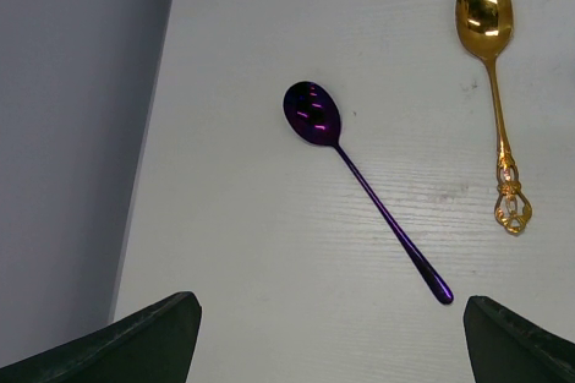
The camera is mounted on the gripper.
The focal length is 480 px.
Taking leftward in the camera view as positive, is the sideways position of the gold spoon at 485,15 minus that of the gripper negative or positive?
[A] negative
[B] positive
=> A
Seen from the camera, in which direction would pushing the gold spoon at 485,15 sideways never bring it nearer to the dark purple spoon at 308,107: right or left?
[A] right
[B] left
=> A
